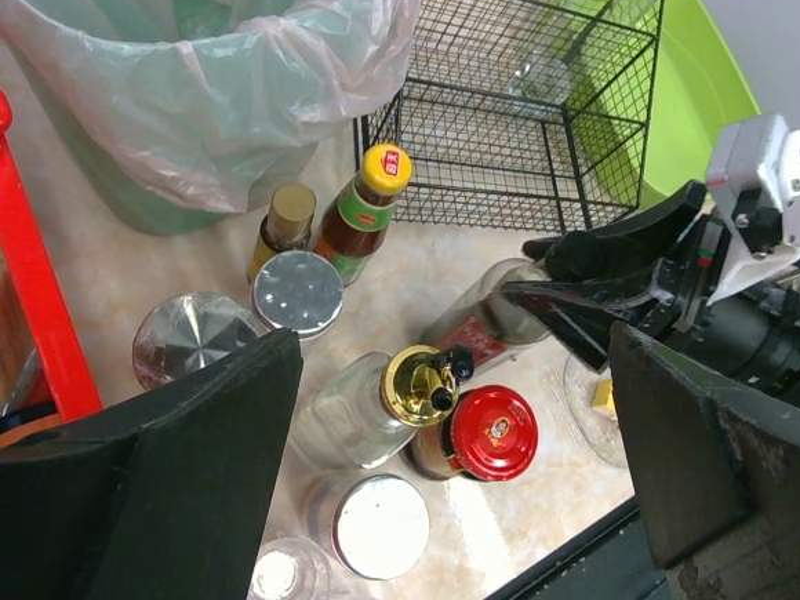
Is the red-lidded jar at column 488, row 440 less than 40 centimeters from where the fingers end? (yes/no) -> Yes.
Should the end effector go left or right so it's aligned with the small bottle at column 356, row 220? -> left
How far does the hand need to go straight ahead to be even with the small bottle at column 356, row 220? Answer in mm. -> 197
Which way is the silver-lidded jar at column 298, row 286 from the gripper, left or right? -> left
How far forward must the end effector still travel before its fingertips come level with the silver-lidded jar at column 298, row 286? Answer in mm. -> 132
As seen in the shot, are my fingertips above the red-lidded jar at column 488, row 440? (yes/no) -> Yes.
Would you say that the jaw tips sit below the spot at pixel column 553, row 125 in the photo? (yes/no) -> Yes.
